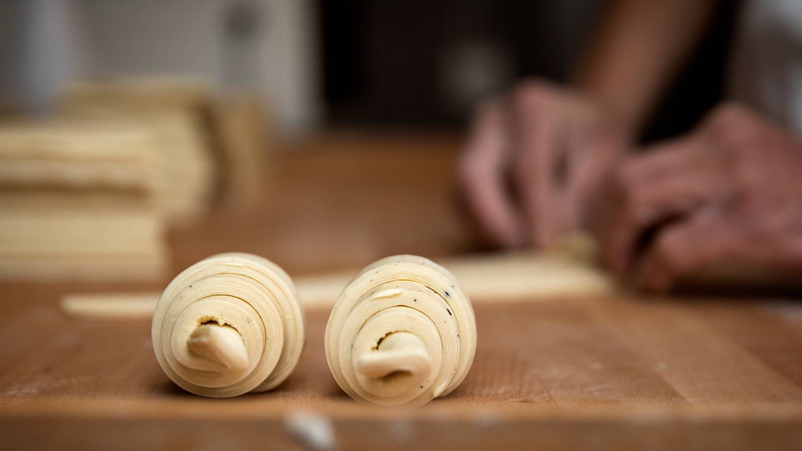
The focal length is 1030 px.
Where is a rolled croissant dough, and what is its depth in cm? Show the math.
Location: (228, 326)
Edge pixels: (154, 350), (298, 305)
Span in pixels = sqrt((298 - 154)**2 + (350 - 305)**2) = 151 px
Actual span ~ 5.5 cm
Distance = focal length * actual span / span in pixels = 1030 * 5.5 / 151 = 37.5 cm
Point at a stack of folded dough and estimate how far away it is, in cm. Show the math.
Location: (165, 124)
Edge pixels: (107, 78), (213, 188)
Span in pixels = sqrt((213 - 107)**2 + (188 - 78)**2) = 153 px
Actual span ~ 11.1 cm
Distance = focal length * actual span / span in pixels = 1030 * 11.1 / 153 = 74.7 cm
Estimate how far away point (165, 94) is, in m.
0.750
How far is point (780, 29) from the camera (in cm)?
54.8
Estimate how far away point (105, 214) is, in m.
0.541
